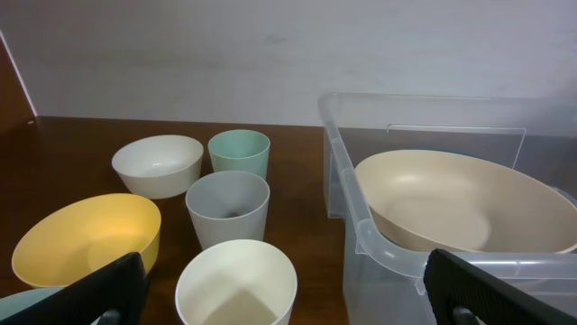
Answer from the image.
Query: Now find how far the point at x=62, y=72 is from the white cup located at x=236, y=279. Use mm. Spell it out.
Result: six hundred twenty-nine millimetres
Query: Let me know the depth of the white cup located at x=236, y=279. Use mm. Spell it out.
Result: two hundred thirty-one millimetres
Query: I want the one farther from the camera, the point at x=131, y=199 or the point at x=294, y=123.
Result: the point at x=294, y=123
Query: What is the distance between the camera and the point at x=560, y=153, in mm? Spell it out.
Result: four hundred ten millimetres
